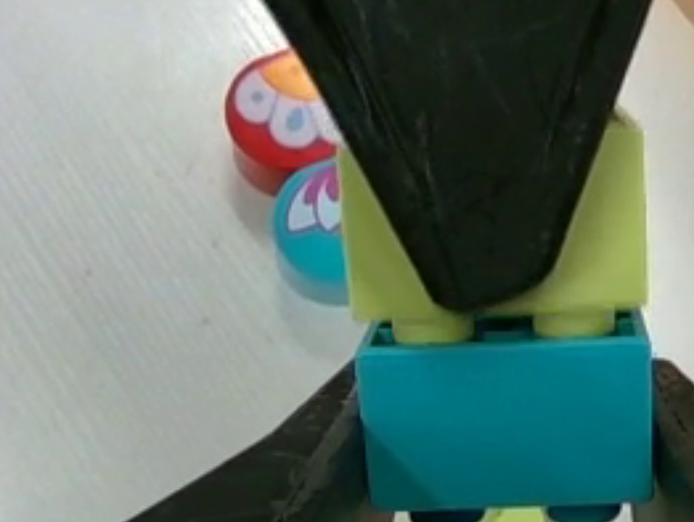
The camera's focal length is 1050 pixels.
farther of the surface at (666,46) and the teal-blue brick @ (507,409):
the surface at (666,46)
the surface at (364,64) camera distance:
9.7 centimeters
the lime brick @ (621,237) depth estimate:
10.6 centimeters
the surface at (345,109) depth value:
10.0 centimeters
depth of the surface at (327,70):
9.8 centimeters
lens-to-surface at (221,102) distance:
35.6 centimeters
